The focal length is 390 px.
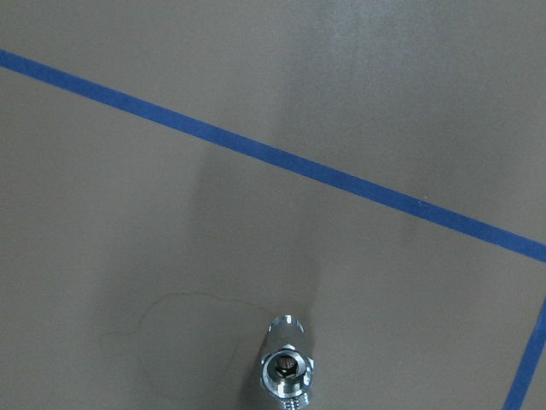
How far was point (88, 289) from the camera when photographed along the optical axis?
245 millimetres

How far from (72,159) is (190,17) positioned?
0.113m

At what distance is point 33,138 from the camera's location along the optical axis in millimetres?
243

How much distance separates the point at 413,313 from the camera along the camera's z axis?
0.240 metres

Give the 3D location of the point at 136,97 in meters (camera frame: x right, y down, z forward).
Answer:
(-0.084, -0.065, 0.241)

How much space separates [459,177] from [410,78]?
0.218 feet

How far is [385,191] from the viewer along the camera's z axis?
0.238 metres

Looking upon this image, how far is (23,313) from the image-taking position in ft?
0.808

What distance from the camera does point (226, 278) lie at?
9.54 inches

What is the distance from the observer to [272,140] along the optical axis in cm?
24.0

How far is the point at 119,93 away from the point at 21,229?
0.104 meters

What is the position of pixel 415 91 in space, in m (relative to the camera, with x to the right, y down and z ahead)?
(0.085, -0.067, 0.237)

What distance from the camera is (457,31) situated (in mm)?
235

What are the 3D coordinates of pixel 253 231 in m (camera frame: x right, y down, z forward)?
(-0.012, 0.017, 0.241)

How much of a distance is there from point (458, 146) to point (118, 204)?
0.690 feet

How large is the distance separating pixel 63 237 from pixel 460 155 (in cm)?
24.8

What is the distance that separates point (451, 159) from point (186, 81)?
16.7 centimetres

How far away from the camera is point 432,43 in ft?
0.773
